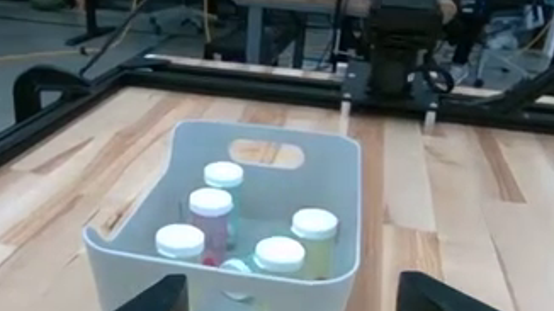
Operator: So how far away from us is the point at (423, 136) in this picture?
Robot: ~70.1 centimetres
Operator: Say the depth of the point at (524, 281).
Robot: ~41.4 centimetres
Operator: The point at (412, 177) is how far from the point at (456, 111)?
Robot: ~21.6 centimetres
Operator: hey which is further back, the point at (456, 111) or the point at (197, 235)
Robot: The point at (456, 111)
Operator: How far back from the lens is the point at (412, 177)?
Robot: ~57.8 centimetres
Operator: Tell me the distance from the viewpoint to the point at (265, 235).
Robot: ~45.1 centimetres
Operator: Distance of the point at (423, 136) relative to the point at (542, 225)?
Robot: ~22.5 centimetres
